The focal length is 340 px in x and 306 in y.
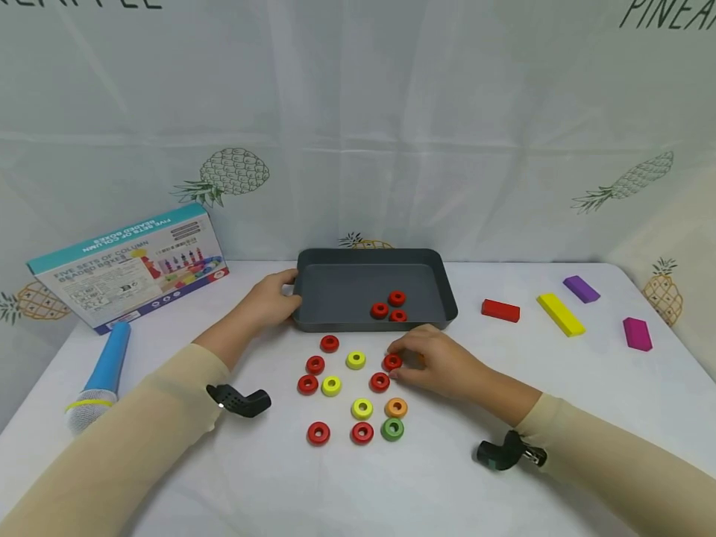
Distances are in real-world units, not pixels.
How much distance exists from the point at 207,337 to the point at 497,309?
0.47m

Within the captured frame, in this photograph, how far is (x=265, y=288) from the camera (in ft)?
1.60

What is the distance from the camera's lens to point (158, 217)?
50.2 centimetres

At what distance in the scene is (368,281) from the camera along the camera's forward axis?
0.65 meters

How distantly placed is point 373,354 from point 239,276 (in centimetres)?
30.5

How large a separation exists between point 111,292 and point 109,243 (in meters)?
0.09

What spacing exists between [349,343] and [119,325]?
0.36 meters

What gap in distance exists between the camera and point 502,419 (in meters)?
0.40

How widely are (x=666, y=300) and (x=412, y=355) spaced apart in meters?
0.49

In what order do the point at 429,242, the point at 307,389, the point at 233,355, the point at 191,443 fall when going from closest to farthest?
the point at 191,443 → the point at 233,355 → the point at 307,389 → the point at 429,242

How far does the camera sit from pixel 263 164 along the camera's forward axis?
0.47 metres

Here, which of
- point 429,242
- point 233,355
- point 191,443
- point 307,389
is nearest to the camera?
point 191,443

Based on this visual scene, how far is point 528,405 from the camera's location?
1.269ft

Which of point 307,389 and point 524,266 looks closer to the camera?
point 307,389

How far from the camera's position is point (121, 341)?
509mm

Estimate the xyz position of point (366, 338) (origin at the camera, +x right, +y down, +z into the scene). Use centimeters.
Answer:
(1.5, 12.6, 55.2)

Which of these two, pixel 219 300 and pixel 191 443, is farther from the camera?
pixel 219 300

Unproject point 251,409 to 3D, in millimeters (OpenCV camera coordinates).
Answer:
(-124, 183, 398)

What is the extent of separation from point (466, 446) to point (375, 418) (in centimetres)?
12.1

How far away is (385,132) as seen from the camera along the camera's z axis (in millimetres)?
427

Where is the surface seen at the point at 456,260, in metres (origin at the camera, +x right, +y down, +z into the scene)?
(0.201, -0.018, 0.689)

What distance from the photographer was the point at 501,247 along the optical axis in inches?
25.61
